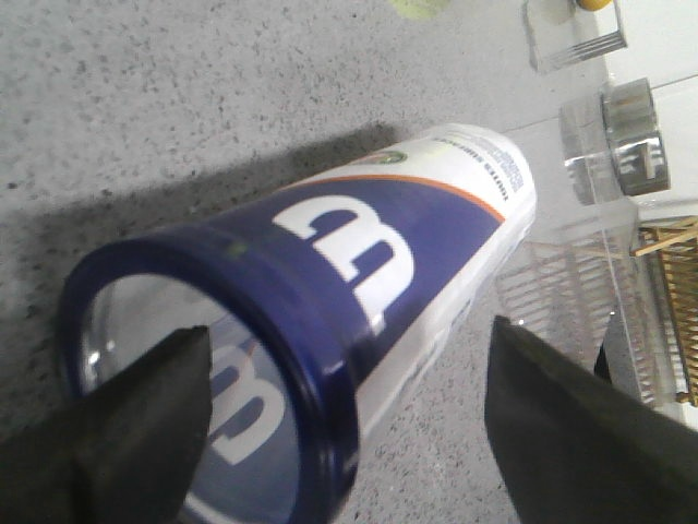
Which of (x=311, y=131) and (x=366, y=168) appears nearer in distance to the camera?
(x=366, y=168)

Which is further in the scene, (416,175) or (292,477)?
(416,175)

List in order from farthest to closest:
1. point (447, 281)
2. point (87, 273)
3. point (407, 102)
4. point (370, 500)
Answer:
1. point (407, 102)
2. point (370, 500)
3. point (447, 281)
4. point (87, 273)

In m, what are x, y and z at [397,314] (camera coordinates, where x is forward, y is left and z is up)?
(0.123, -0.011, -0.018)

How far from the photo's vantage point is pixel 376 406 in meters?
0.112

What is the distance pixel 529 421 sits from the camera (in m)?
0.091

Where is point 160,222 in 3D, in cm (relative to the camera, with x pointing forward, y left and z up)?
(16.5, 5.8, 0.5)

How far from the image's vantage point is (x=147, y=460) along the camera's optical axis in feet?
0.263

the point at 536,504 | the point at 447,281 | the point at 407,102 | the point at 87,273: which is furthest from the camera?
the point at 407,102

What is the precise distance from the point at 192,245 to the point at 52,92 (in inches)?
3.09

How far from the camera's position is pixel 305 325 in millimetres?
98

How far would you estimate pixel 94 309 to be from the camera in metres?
0.122

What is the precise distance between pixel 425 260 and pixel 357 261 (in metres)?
0.029

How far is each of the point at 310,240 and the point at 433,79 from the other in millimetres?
288

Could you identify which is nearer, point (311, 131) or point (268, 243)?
point (268, 243)

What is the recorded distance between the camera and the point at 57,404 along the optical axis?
0.430 feet

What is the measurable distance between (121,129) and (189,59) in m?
0.042

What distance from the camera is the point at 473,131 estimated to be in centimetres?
23.8

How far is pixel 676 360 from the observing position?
1.206 m

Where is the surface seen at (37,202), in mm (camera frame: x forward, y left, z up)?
(136, 79, 9)

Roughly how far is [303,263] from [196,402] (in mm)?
33

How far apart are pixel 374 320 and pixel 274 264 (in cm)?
2.6

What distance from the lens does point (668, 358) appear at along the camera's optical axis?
120.6 cm
